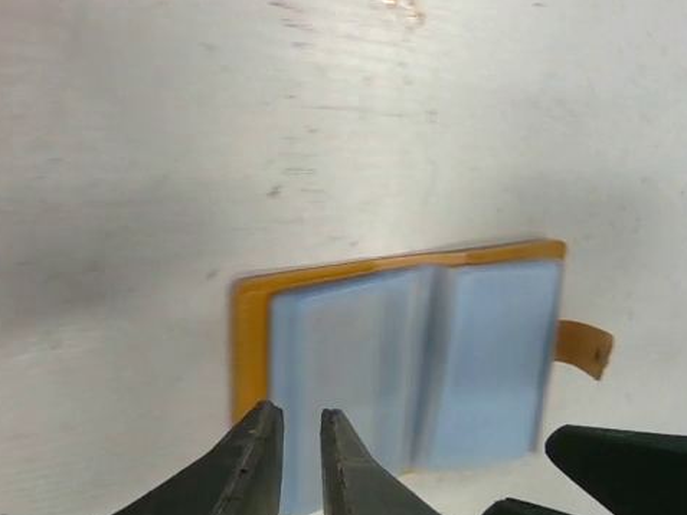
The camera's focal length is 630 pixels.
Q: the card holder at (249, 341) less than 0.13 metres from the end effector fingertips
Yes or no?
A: Yes.
